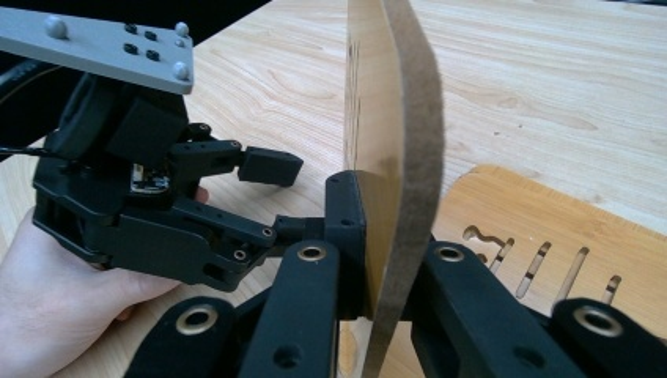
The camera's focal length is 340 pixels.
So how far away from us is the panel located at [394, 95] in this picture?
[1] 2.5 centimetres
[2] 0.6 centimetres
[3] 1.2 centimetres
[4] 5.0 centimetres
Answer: [4]
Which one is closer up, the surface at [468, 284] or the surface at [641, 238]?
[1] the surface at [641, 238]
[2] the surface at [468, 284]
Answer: [2]
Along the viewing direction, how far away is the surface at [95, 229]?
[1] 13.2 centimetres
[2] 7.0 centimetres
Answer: [1]
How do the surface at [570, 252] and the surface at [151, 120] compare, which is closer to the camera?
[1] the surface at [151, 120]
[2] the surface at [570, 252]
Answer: [1]
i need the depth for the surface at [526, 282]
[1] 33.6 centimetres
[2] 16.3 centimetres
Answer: [2]
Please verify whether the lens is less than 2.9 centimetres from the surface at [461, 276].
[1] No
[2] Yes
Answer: [1]
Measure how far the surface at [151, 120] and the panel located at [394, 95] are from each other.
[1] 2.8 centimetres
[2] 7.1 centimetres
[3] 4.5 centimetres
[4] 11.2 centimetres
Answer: [4]
